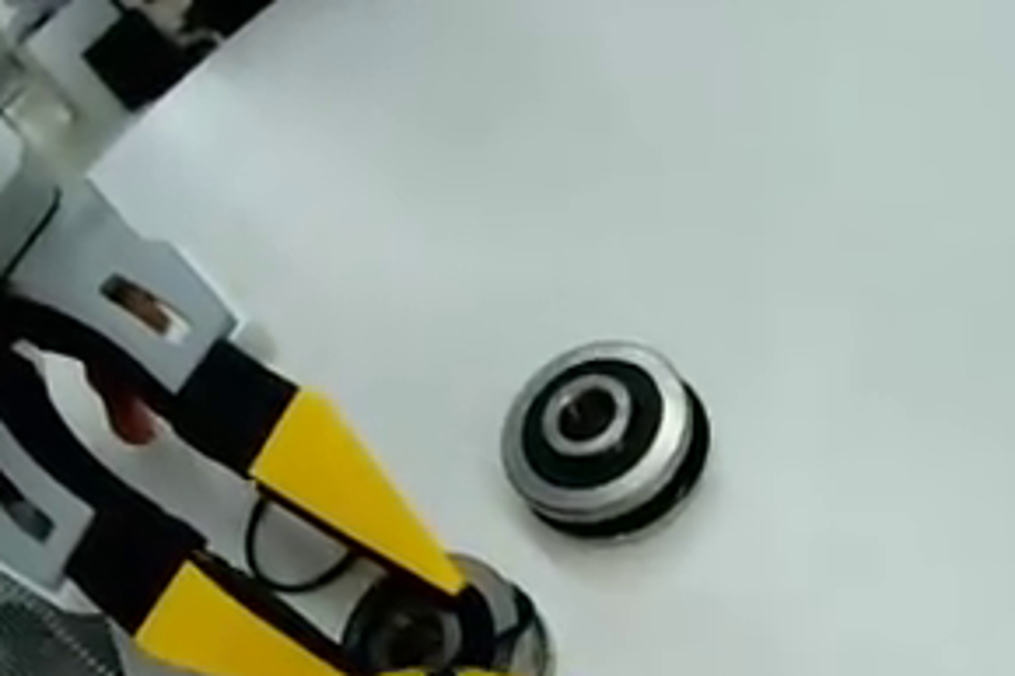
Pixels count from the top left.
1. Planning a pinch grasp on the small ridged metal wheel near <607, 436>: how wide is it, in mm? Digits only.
40
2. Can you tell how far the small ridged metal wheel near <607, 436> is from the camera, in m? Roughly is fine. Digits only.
0.15
